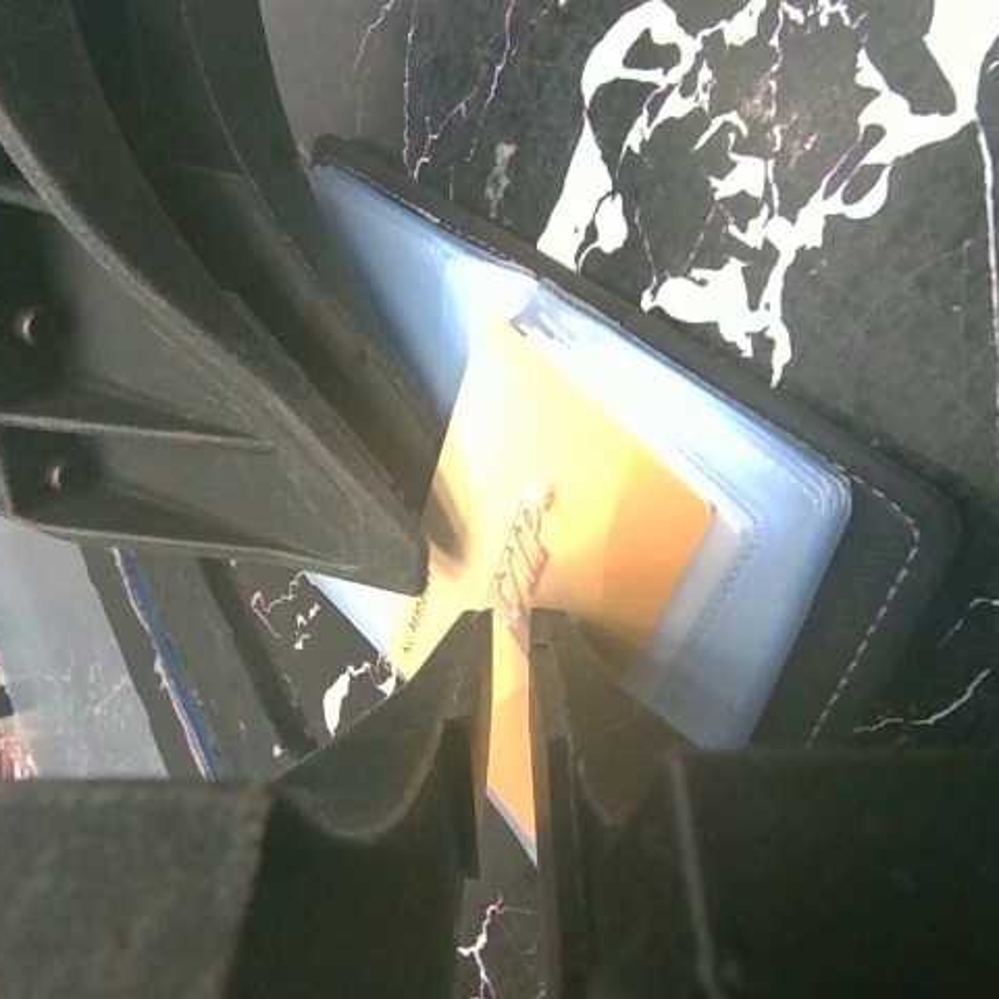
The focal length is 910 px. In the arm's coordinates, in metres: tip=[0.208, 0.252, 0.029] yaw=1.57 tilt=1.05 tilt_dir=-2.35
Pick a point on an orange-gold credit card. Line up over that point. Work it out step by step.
Orange-gold credit card: at (567, 525)
Spot straight below the gripper: (528, 619)
Offset right in the image ≈ 0.006 m
Offset up in the image ≈ 0.017 m
Image right, in the arm's axes = (cos(yaw), sin(yaw)) = (cos(1.57), sin(1.57)) = (0.001, 1.000)
Image up, in the arm's axes = (-sin(yaw), cos(yaw)) = (-1.000, 0.001)
Move = offset right × image right + offset up × image up = 0.006 × (0.001, 1.000) + 0.017 × (-1.000, 0.001) = (-0.017, 0.006) m
Target = tip + move = (0.208, 0.252) + (-0.017, 0.006) = (0.191, 0.258) m
Distance to move = √((-0.017)² + 0.006²) = 0.018 m
Lined up already (within 0.02 m)? 0.018 < 0.02, so yes
